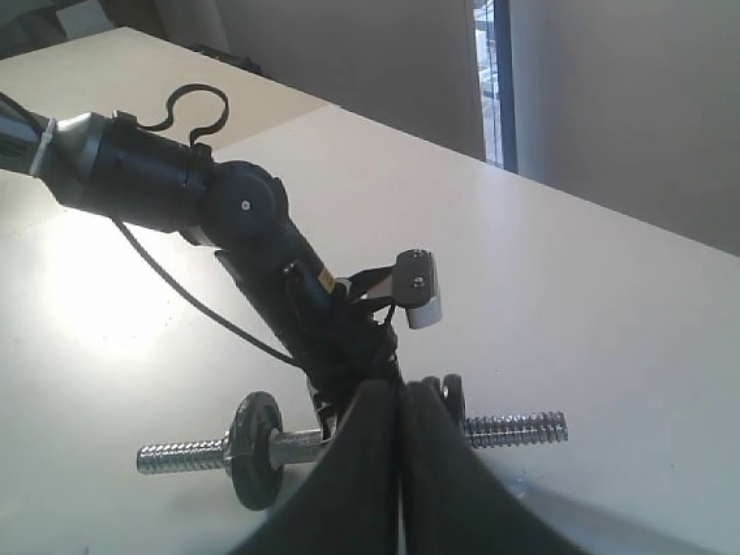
Given the spot at pixel (282, 55) and the spot at pixel (375, 134), the farther one from the lens is the spot at pixel (282, 55).
Measured point to point, the spot at pixel (636, 379) and the spot at pixel (375, 134) are 24.7 inches apart.
The distance from the camera to the spot at pixel (636, 379) comes out to 22.4 inches.
The distance of the spot at pixel (289, 29) from the spot at pixel (549, 296) is about 59.4 inches.
Of the spot at pixel (549, 296) and the spot at pixel (289, 29), nearest the camera position is the spot at pixel (549, 296).
The depth at the spot at pixel (124, 175) is 14.7 inches.
The distance from the camera to the spot at pixel (35, 14) is 102.8 inches.
